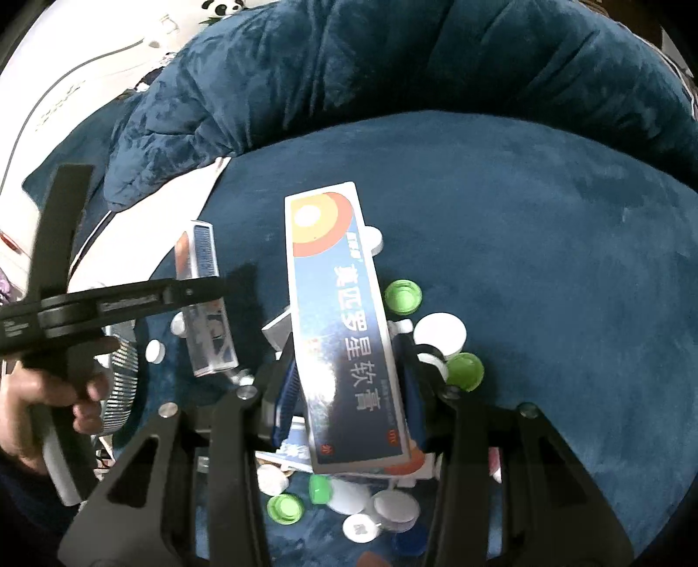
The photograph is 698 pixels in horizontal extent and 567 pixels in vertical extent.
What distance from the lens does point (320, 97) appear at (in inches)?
13.42

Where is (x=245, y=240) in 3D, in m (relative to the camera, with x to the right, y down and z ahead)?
(-0.131, -0.049, 0.328)

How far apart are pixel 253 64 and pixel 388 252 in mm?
366

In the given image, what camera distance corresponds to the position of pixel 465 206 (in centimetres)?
25.8

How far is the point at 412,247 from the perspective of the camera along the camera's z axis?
25.4 cm

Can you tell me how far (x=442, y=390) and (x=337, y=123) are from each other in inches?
16.90

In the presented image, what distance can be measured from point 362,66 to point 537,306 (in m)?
0.367

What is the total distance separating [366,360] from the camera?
96mm

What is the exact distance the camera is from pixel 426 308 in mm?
222

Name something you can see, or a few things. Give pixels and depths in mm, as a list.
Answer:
- green cap (404, 297): 227 mm
- white cap (441, 334): 194 mm

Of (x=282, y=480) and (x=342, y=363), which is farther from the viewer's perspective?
(x=282, y=480)

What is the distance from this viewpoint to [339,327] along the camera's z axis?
103mm

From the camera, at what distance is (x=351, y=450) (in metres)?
0.081

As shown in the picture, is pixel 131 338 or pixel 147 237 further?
pixel 147 237

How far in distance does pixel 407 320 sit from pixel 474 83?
33.6 centimetres

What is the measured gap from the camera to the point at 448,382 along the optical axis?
172 mm

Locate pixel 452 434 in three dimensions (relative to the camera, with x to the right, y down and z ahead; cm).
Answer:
(2.9, 4.3, 6.0)

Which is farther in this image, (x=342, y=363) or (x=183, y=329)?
(x=183, y=329)
